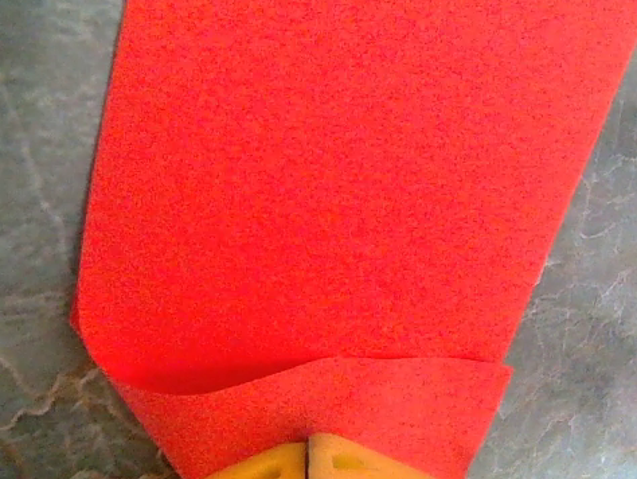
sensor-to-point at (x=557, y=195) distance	117mm
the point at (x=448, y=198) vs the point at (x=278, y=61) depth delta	28mm
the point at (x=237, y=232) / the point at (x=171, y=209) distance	10mm
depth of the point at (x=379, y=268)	90mm
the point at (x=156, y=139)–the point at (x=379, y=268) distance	44mm
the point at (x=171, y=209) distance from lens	64mm
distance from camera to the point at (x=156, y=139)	61mm
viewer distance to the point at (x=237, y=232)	71mm
